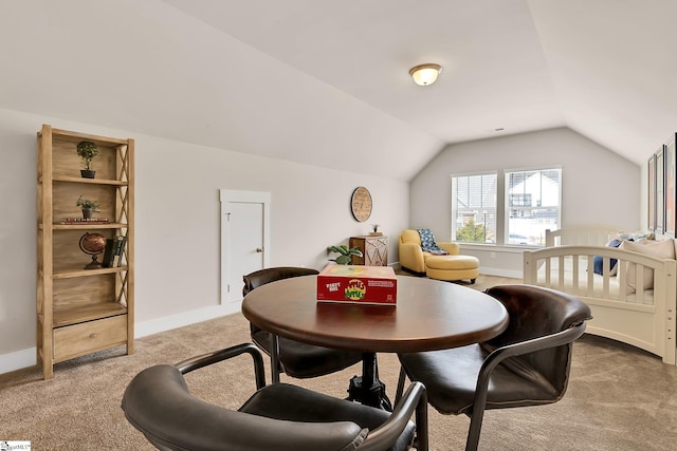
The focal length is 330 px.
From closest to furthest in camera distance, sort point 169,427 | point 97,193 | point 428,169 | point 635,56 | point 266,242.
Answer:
point 169,427 < point 635,56 < point 97,193 < point 266,242 < point 428,169

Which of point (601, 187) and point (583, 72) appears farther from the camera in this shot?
point (601, 187)

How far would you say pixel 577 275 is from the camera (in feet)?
9.87

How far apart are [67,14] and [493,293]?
3.04 m

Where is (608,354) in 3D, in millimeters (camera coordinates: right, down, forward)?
(2238, 1068, 2758)

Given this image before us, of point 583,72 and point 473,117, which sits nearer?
point 583,72

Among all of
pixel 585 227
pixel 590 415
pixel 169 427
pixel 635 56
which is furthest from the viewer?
pixel 585 227

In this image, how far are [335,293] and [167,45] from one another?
2.44m

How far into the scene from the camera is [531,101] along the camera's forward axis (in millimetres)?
4316

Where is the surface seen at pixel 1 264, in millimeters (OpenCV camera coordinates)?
(-2434, 283, 2406)

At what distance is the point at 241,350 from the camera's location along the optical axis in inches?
46.0

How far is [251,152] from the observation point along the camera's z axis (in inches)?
161

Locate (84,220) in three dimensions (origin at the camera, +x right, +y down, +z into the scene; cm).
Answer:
(-196, -4, 257)

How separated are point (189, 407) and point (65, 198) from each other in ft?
9.64

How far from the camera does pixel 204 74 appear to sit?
2914 millimetres

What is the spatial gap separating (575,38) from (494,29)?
0.59 meters

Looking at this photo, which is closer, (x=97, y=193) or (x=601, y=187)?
(x=97, y=193)

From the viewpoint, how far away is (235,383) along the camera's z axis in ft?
7.39

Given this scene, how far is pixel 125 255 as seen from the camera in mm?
2809

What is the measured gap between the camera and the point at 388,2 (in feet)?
7.52

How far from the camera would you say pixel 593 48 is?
8.27ft

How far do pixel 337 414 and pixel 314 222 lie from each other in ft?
13.6

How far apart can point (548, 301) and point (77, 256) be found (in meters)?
3.31
